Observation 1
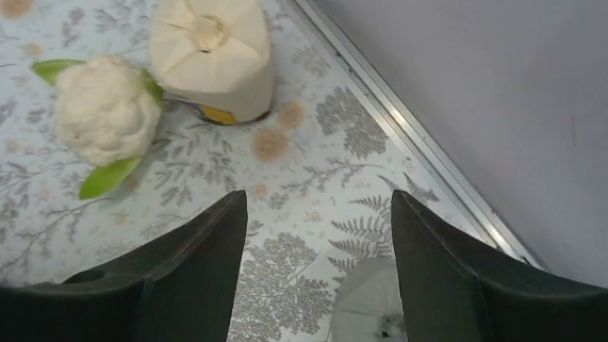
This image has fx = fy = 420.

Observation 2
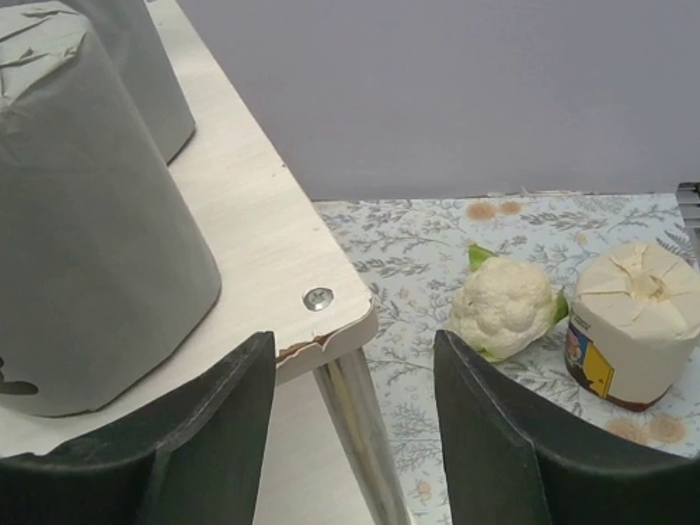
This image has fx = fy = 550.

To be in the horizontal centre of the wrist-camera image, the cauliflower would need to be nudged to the left.
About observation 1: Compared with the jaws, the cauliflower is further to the left in the image.
